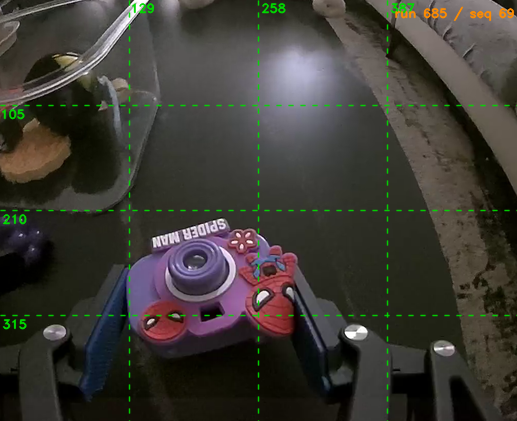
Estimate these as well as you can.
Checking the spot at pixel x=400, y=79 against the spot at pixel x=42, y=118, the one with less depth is the spot at pixel x=42, y=118.
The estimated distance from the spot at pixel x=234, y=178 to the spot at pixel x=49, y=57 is 6.0 inches.
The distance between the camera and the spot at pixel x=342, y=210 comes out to 7.4 inches.
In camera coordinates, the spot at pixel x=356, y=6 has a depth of 59.5 inches.
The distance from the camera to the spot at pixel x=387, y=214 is 7.4 inches.
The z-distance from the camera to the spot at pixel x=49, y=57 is 6.3 inches.
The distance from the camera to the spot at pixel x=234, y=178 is 7.8 inches.
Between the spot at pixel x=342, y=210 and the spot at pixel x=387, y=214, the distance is 1.2 inches.
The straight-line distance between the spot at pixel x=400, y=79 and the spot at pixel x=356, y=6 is 33.0 inches.
